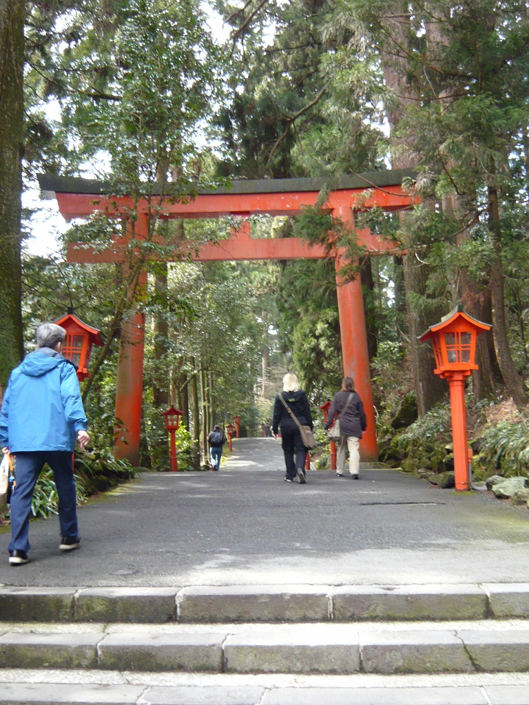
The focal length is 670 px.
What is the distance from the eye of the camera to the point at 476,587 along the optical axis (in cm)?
379

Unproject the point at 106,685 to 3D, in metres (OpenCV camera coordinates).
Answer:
(-0.76, 1.61, 3.24)

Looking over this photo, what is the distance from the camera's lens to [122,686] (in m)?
3.22

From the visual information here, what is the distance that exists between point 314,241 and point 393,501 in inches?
242

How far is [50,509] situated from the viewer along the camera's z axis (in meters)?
6.66

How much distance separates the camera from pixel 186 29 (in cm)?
964

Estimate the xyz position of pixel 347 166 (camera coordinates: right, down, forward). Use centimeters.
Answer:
(155, -347, 1253)

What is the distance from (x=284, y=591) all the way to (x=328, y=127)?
11265mm

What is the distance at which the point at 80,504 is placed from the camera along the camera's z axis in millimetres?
7523

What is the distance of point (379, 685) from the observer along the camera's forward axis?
3.19 meters

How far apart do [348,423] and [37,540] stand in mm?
5304

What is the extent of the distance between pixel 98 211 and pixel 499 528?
7132mm

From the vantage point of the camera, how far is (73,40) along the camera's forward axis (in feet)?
42.3

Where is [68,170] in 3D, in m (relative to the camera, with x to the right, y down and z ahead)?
(-4.28, -3.98, 14.70)

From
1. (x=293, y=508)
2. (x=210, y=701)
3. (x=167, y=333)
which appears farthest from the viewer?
(x=167, y=333)

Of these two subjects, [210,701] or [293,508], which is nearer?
[210,701]

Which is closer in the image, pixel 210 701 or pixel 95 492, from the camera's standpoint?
pixel 210 701

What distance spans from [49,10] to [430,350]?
9597 mm

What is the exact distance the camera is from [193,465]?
2242cm

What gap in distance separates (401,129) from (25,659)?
851cm

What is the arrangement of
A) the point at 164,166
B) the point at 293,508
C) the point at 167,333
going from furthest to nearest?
1. the point at 167,333
2. the point at 164,166
3. the point at 293,508

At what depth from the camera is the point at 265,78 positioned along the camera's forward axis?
1736 centimetres

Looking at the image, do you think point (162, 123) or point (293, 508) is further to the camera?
point (162, 123)
